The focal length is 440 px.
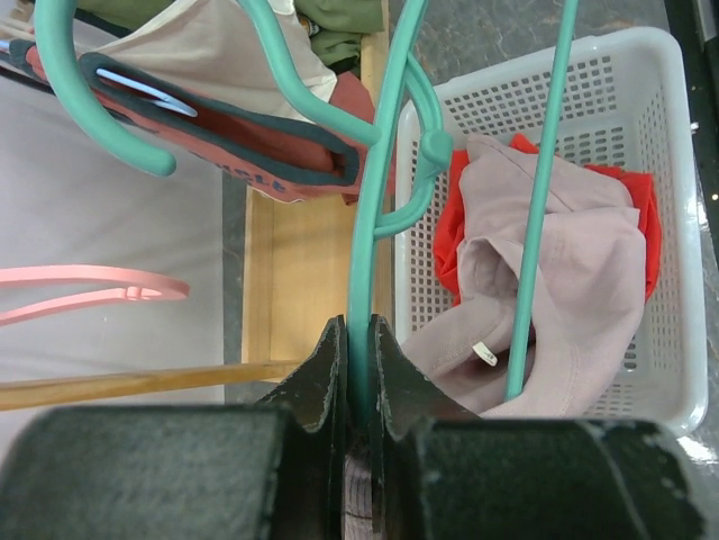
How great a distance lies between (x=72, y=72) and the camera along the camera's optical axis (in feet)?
0.309

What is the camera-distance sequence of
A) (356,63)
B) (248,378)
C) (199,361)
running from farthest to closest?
(199,361) > (356,63) > (248,378)

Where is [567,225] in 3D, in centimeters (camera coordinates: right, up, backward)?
(16.9, 3.8, -36.6)

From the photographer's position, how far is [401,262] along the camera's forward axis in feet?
1.566

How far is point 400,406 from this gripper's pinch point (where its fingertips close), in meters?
0.073

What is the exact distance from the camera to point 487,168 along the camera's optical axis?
44.2 cm

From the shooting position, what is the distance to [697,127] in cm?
44.0

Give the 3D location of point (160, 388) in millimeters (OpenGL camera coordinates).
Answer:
(-196, -112, -416)

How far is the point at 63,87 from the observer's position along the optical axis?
9.4 cm

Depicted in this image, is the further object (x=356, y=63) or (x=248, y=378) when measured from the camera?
(x=356, y=63)

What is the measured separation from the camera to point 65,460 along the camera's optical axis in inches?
1.27

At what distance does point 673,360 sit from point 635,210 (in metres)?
0.129

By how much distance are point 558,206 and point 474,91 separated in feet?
0.524

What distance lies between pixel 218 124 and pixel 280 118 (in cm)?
6.2

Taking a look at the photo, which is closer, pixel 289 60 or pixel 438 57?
pixel 289 60

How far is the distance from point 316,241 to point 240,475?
654 mm

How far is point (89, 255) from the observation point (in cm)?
62.8

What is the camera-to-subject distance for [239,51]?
0.497 m

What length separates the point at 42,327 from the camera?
56.8cm

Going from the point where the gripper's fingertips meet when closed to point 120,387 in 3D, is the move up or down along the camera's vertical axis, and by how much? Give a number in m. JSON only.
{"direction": "down", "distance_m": 0.084}

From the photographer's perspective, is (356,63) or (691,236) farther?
(356,63)

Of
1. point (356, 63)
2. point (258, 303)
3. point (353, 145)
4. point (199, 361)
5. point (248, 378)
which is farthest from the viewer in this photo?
point (199, 361)

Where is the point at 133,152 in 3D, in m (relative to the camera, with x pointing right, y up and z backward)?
(-0.054, 0.027, -0.100)

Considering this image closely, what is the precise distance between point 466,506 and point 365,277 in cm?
10.4

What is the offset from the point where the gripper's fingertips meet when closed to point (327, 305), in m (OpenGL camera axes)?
(-0.056, -0.032, -0.507)

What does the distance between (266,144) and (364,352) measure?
34.3 cm

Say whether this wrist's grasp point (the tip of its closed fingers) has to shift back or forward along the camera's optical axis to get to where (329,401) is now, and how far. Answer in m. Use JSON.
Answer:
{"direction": "back", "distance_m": 0.069}
